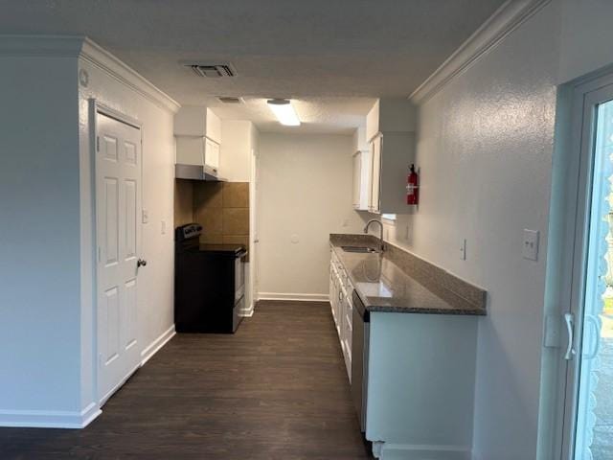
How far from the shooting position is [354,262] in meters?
4.14

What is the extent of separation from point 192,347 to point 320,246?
8.59 feet

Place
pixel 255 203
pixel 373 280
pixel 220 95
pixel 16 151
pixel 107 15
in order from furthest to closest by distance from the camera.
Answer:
pixel 255 203
pixel 220 95
pixel 373 280
pixel 16 151
pixel 107 15

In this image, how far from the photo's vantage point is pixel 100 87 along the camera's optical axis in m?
2.82

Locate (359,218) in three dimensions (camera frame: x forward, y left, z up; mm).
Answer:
(6203, -769, 159)

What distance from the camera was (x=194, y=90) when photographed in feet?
12.1

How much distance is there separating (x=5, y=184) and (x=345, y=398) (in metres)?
2.66

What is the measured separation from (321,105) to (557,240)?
2.98 meters

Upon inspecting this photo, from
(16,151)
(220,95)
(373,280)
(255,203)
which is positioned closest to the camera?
(16,151)

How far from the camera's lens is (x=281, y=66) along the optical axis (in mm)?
2959

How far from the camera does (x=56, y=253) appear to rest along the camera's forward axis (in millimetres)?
2621

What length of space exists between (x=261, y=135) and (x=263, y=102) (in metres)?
1.98

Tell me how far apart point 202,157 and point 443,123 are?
8.18 ft

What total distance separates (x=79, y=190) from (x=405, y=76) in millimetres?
2322

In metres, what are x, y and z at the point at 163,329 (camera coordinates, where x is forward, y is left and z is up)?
(4.29, 1.43, -0.99)

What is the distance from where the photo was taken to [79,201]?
2.61 meters

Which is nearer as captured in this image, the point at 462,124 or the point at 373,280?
the point at 462,124

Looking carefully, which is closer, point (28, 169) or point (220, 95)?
point (28, 169)

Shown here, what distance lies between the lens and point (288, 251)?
6.30m

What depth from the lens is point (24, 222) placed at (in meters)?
2.62

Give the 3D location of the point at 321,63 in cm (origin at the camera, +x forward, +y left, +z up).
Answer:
(288, -10, 111)

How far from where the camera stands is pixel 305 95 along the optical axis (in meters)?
3.73
